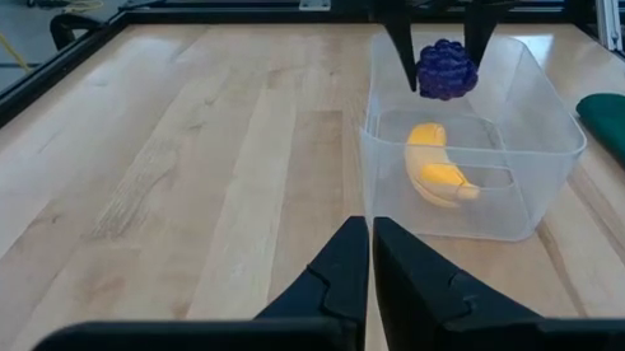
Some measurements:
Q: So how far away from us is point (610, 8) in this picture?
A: 55.1 centimeters.
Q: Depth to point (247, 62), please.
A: 53.9 centimeters.
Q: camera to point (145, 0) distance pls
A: 71.4 centimeters.
